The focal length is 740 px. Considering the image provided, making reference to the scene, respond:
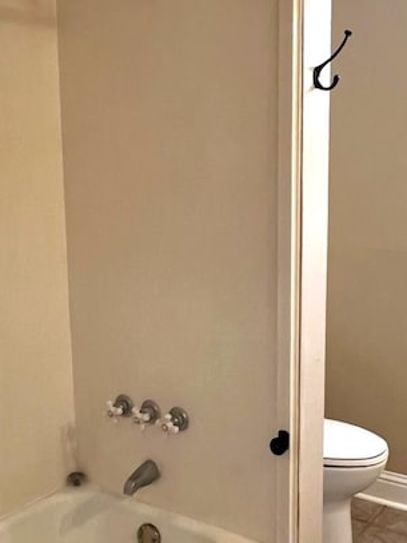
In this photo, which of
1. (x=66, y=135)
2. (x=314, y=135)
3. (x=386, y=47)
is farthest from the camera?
(x=386, y=47)

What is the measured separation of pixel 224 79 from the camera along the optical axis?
5.96 ft

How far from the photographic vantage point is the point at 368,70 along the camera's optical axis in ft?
9.44

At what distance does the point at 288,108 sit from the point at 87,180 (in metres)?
0.65

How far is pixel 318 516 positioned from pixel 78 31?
148cm

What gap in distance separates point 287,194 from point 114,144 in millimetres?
544

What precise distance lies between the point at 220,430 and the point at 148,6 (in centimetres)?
112

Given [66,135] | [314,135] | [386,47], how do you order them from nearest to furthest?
[314,135] < [66,135] < [386,47]

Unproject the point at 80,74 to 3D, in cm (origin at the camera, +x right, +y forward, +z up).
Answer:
(-35, 206, 56)

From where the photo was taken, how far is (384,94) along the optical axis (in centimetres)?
286

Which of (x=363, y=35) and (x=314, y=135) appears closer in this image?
(x=314, y=135)

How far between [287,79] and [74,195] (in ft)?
2.40

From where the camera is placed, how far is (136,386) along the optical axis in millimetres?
2102

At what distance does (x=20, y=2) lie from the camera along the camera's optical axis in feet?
6.46

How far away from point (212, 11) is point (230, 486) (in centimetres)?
121

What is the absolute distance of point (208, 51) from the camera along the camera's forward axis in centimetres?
183

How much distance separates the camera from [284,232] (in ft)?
5.80

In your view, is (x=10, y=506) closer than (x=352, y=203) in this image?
Yes

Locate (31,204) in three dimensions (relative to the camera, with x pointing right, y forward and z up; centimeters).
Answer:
(-49, 205, 19)

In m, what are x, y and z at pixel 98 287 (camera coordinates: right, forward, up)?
(-0.31, 2.13, -0.05)

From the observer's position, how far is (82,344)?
7.22 ft

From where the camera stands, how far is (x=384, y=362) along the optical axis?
299cm
